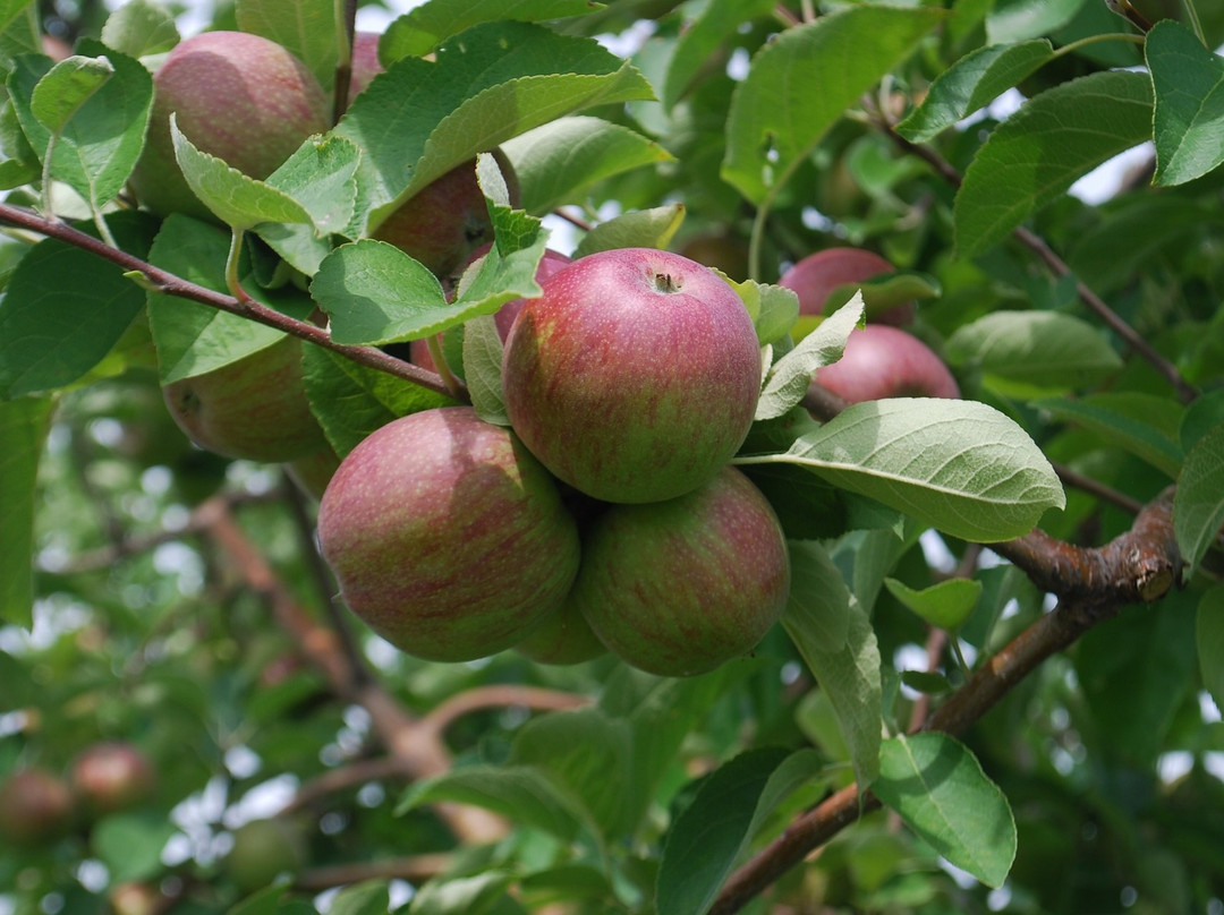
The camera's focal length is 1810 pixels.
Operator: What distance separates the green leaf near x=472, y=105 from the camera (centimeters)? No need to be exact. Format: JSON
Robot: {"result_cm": 50}
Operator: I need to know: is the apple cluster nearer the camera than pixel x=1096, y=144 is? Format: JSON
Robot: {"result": true}
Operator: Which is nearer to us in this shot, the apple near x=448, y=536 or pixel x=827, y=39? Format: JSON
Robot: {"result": "apple near x=448, y=536"}
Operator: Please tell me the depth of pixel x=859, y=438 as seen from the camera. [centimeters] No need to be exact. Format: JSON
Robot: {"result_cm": 50}
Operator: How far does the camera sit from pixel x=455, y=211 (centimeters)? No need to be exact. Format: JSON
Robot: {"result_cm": 56}
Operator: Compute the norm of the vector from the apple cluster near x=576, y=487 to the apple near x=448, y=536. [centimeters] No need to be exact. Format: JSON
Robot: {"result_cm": 4}
